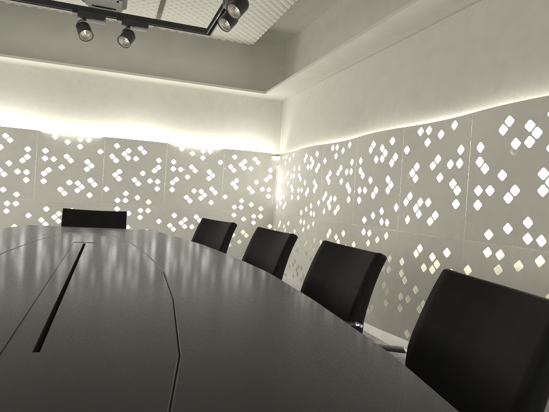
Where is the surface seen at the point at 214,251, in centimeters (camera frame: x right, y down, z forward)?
(-27, 20, 212)

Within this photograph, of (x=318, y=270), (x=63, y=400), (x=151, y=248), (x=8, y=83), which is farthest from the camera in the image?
(x=8, y=83)

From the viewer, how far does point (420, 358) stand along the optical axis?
3.70 ft

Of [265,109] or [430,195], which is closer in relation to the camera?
[430,195]

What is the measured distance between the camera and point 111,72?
15.1ft

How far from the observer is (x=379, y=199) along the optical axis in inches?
128

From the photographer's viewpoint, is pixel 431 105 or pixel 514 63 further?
pixel 431 105

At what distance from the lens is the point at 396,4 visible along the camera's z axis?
3.30 meters

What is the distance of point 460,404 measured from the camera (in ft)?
3.20

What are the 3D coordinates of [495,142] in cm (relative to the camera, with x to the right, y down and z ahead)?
(105, -30, 227)

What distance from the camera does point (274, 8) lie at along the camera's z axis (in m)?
3.99

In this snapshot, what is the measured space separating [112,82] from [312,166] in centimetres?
221

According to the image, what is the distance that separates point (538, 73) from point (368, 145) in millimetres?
1349

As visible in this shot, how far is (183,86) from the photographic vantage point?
196 inches

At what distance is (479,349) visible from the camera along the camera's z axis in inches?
38.2

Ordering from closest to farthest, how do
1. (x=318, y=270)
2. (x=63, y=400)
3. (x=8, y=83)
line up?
1. (x=63, y=400)
2. (x=318, y=270)
3. (x=8, y=83)

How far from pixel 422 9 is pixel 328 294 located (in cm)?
185

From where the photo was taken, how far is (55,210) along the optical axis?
178 inches

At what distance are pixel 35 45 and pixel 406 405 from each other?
4.99 m

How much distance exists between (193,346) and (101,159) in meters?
4.25

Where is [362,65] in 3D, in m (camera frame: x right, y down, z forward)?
(0.68, -1.08, 3.70)

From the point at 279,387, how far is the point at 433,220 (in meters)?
2.23

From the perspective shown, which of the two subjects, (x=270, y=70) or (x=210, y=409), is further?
(x=270, y=70)
